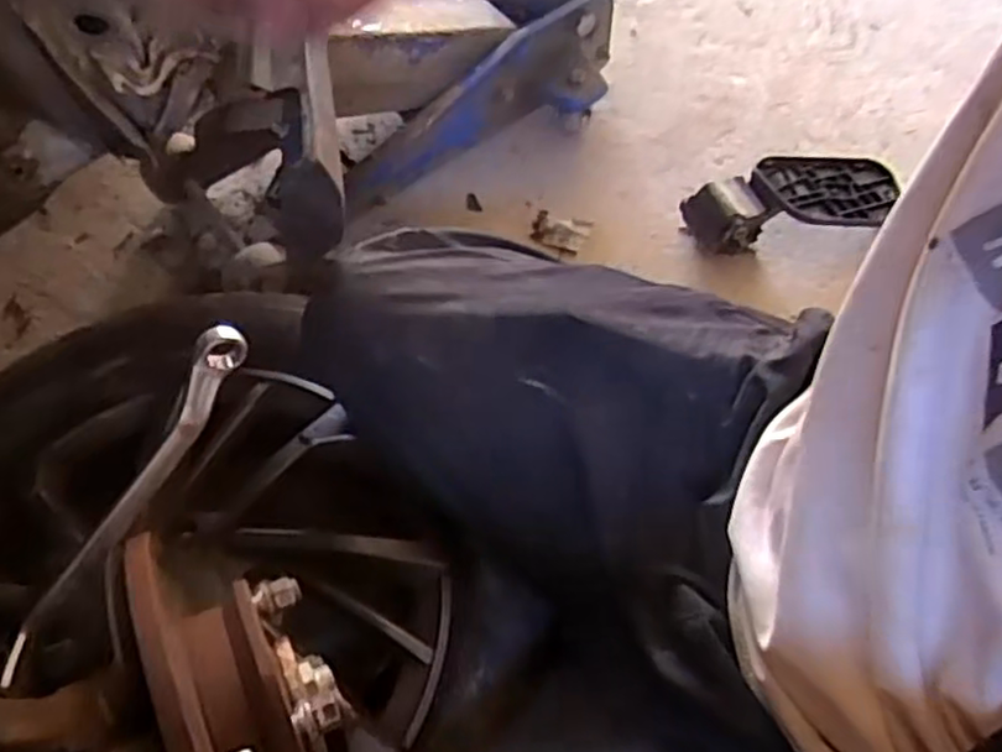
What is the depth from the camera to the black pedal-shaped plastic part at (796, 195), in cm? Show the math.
Edge pixels: (681, 219), (896, 179)
Real size across the line of sight ~ 25.9 cm
Size in the image = sqrt((896 - 681)**2 + (219 - 179)**2) = 219 px
Focal length ~ 830 px
Depth = focal length * real size / size in the image = 830 * 25.9 / 219 = 98.2 cm
